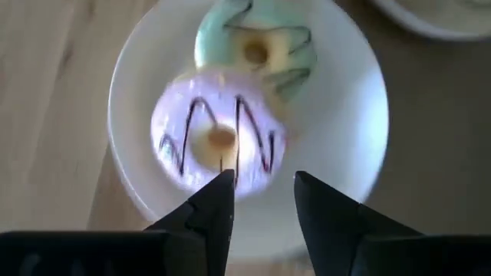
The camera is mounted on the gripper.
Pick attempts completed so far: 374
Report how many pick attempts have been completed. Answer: 374 pick attempts
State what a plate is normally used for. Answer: holding or serving food
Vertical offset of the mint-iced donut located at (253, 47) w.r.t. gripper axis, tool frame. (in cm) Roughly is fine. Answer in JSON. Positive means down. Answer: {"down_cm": -6}
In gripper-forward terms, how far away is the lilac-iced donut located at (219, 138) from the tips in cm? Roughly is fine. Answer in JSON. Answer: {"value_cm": 3}
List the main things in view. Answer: two iced donuts, a white plate, black gripper fingers, a wooden surface, part of another pale round object
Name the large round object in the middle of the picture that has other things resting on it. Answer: a white plate
